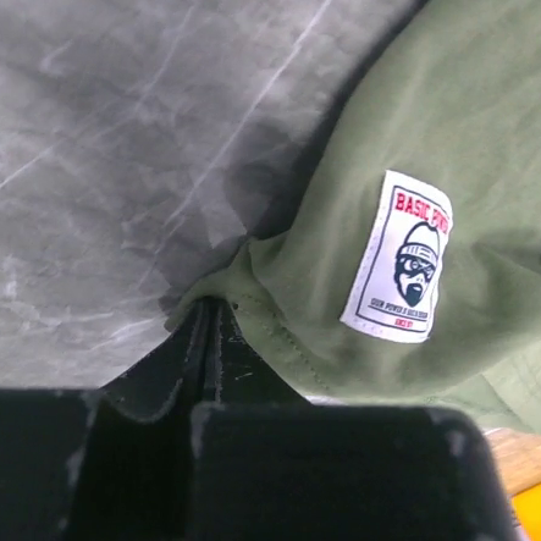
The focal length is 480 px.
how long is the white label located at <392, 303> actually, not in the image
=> 5 cm.
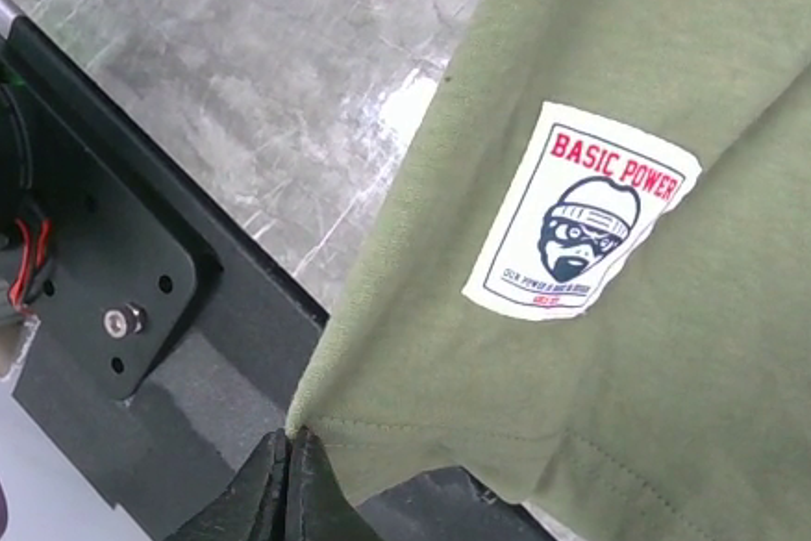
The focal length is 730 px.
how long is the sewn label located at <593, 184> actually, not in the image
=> 5 cm.
